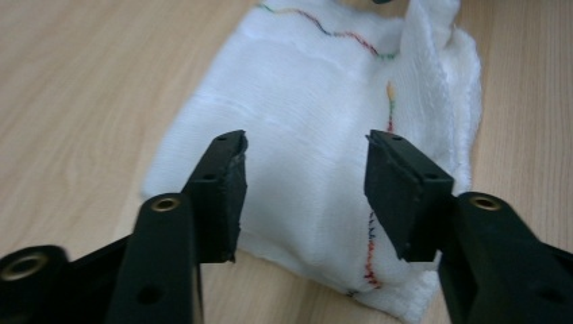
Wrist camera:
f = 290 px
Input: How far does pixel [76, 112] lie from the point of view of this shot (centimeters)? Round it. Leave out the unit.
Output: 17
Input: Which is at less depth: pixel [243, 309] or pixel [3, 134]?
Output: pixel [243, 309]
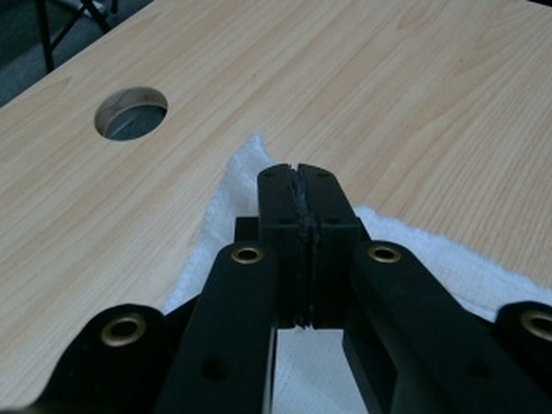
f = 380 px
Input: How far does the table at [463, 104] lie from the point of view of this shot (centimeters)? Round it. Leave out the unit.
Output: 24
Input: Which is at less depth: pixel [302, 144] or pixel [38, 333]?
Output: pixel [38, 333]
